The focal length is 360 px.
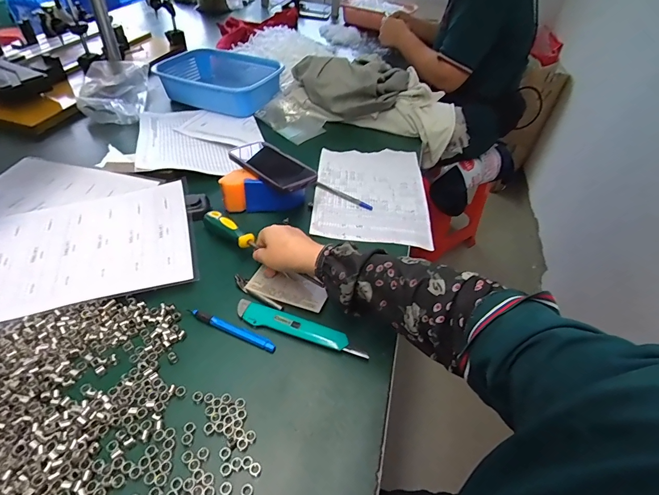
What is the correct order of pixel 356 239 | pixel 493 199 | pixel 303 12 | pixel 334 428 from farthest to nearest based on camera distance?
pixel 493 199 > pixel 303 12 > pixel 356 239 > pixel 334 428

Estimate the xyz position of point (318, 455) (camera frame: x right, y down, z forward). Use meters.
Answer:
(-0.011, 0.211, 0.359)

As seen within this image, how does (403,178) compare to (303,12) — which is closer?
(403,178)

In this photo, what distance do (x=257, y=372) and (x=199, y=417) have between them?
0.075 metres

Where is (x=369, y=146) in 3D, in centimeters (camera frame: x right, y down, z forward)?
(9.8, -24.5, 86.2)

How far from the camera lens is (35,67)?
862 mm

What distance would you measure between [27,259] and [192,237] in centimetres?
21.7

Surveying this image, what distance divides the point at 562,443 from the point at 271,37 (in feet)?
4.381

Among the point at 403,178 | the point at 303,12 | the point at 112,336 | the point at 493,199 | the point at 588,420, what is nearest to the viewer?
the point at 588,420

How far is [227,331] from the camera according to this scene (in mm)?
446

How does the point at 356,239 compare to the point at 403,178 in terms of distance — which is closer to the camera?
the point at 356,239

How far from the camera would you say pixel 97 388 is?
38.5 centimetres

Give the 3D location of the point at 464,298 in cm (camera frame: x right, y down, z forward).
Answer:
(12.9, 4.8, 33.9)

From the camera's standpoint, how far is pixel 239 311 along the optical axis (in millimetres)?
463

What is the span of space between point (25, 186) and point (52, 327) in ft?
1.073

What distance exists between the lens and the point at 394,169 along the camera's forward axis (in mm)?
747

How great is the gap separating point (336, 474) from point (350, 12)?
1823 mm

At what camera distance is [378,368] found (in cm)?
42.5

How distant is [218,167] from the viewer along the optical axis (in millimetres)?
675

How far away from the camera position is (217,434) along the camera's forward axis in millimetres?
361

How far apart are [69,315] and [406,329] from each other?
0.405 metres

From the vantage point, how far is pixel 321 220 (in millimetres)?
611

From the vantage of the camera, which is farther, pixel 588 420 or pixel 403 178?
pixel 403 178
